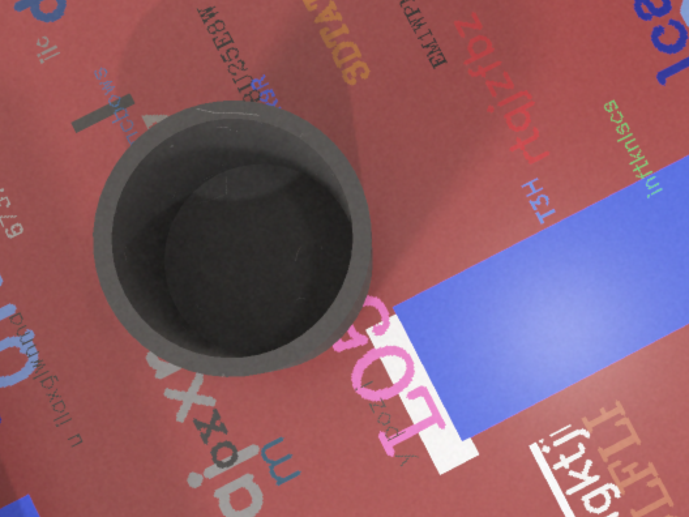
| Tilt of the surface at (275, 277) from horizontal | 0° |
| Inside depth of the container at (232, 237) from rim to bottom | 0.052 metres |
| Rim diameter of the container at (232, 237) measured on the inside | 0.062 metres |
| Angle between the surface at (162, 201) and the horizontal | 89° |
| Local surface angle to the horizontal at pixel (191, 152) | 89° |
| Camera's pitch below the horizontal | 83° |
